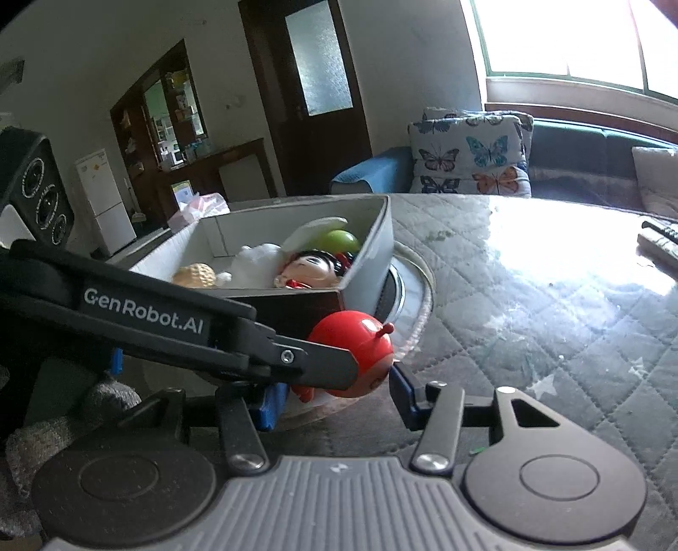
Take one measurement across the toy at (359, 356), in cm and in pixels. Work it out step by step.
Actual size ~ 4.7 cm
Edge pixels: (342, 311), (372, 390)
Apparent size = sqrt((372 - 342)**2 + (390 - 311)**2) = 85 px
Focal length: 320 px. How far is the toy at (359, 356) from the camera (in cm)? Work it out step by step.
Distance = focal length * actual size / apparent size = 320 * 4.7 / 85 = 17.7 cm
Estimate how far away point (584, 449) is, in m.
0.049
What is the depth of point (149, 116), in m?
3.276
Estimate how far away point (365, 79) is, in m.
1.722
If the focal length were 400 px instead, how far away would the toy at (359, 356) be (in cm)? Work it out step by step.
Distance = focal length * actual size / apparent size = 400 * 4.7 / 85 = 22.1 cm
